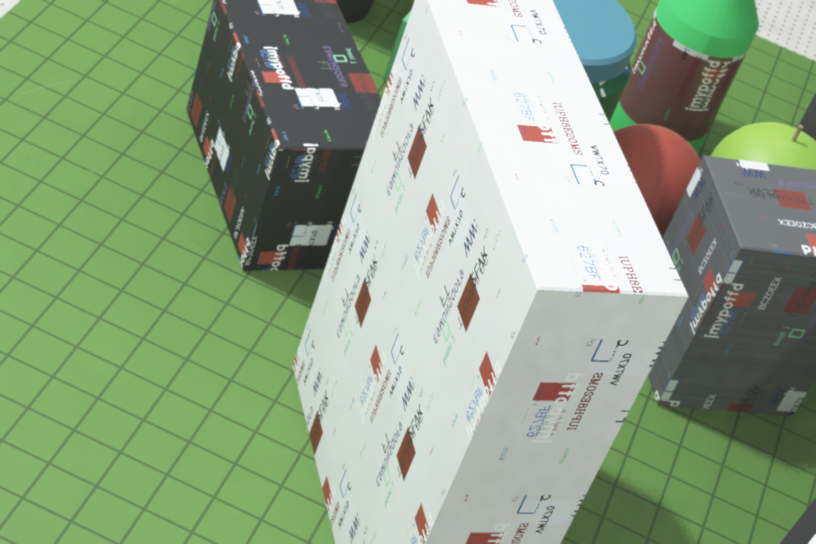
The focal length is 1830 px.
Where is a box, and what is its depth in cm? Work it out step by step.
Location: (742, 290)
Edges: (728, 409), (750, 161)
Apparent span = √((750 - 728)² + (409 - 161)²) = 249 px
True span ≈ 12.5 cm
Depth = focal length × true span / apparent span = 1830 × 12.5 / 249 = 91.9 cm
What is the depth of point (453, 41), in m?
0.688
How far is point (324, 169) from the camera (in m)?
0.859
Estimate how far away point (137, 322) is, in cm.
84.6
